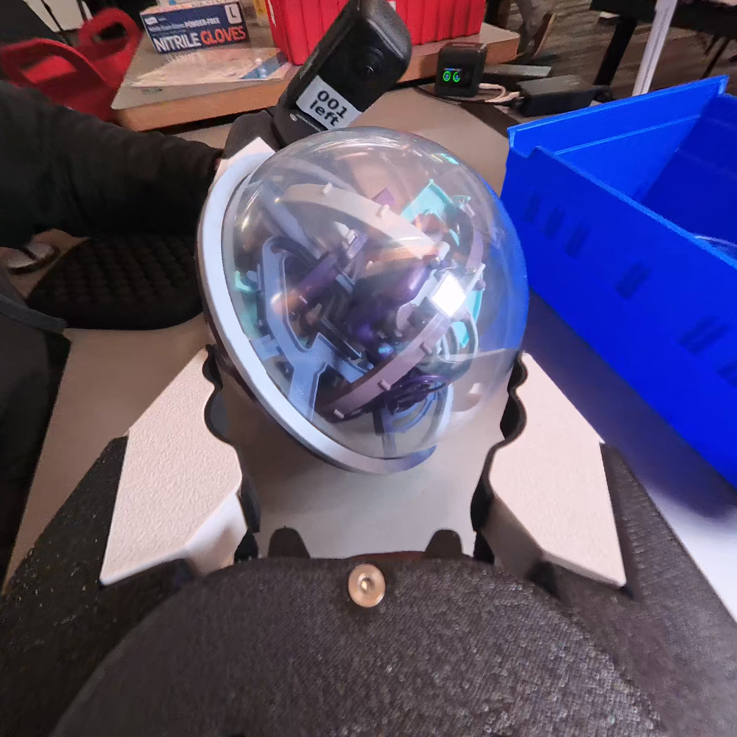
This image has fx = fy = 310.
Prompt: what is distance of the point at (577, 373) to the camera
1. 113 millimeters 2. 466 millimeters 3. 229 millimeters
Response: 3

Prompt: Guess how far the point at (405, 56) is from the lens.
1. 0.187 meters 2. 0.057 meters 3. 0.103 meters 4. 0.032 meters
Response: 1

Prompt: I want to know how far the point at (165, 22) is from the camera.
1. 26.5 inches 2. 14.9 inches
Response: 1

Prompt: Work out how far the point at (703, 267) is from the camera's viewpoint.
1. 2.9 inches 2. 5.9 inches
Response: 2

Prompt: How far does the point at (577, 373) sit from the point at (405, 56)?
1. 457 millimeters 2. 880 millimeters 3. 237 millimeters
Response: 3

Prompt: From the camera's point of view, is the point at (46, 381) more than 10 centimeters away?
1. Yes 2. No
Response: 1

